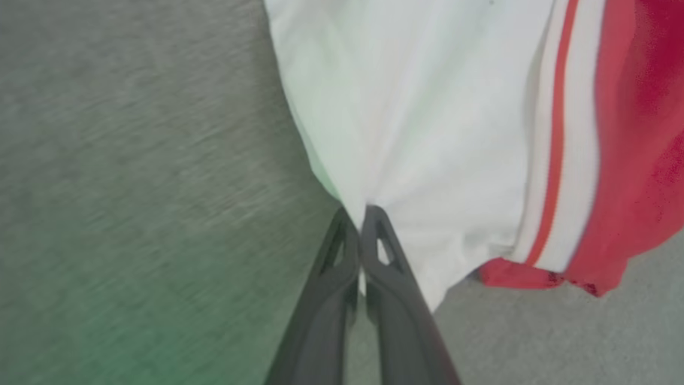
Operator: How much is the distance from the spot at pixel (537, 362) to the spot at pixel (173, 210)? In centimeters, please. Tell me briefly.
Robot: Somewhere around 15.1 centimeters.
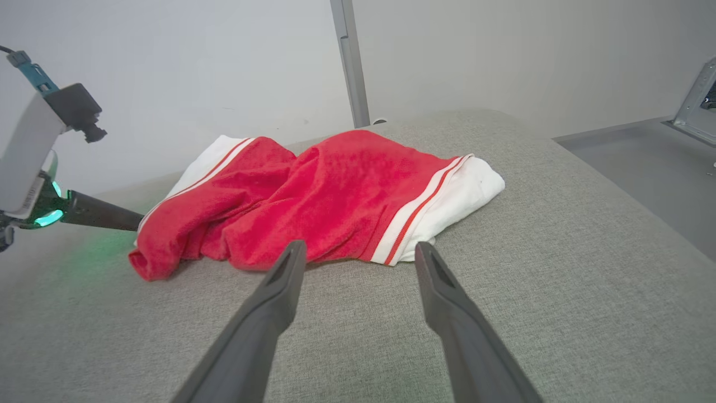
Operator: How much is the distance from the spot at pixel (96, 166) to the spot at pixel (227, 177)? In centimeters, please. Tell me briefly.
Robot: Somewhere around 55.4 centimeters.
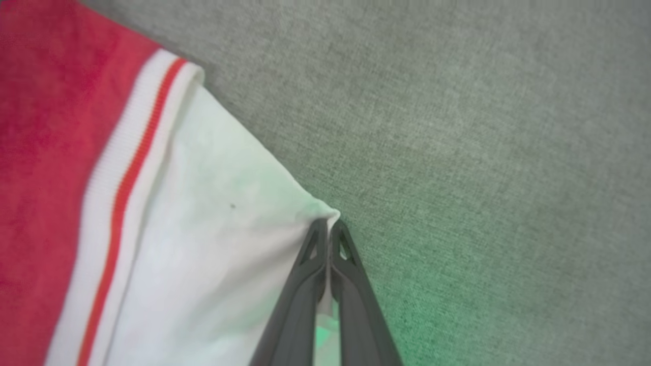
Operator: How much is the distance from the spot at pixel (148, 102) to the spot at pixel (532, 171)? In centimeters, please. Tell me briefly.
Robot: Somewhere around 15.7 centimeters.
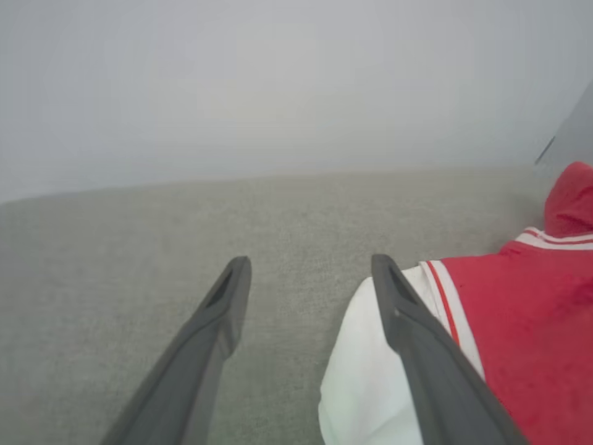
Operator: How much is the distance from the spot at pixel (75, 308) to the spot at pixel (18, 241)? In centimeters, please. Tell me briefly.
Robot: Somewhere around 10.0 centimeters.
